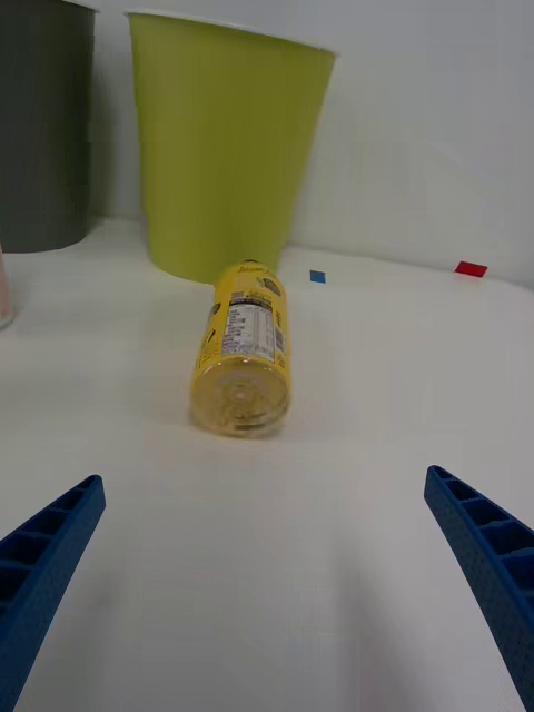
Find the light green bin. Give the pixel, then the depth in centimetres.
229,156, 40 cm
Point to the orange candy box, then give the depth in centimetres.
No orange candy box in view, so I can't say.
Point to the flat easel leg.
I don't see any flat easel leg in this image.
